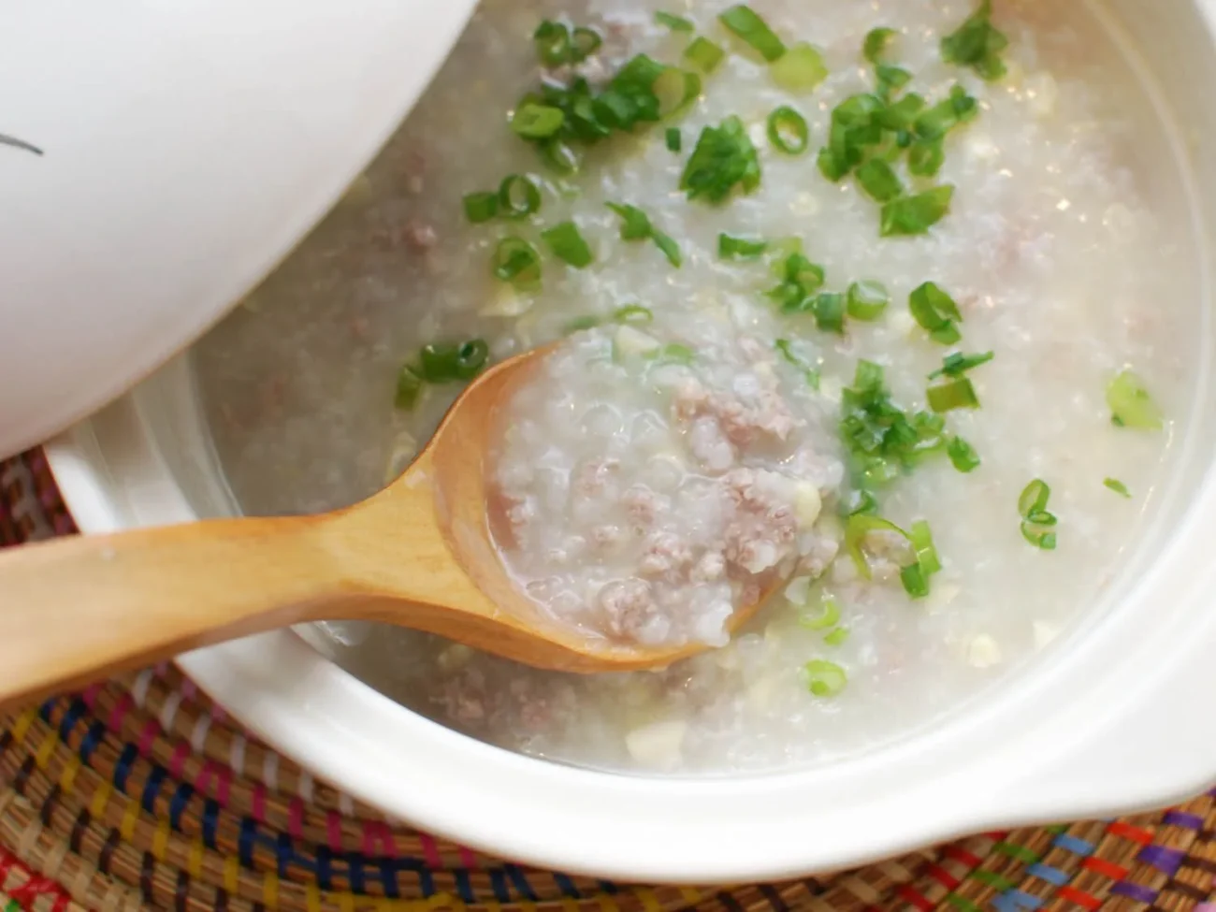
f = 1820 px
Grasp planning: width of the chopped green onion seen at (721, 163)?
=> 1.1 centimetres
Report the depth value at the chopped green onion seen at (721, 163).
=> 27.8 centimetres
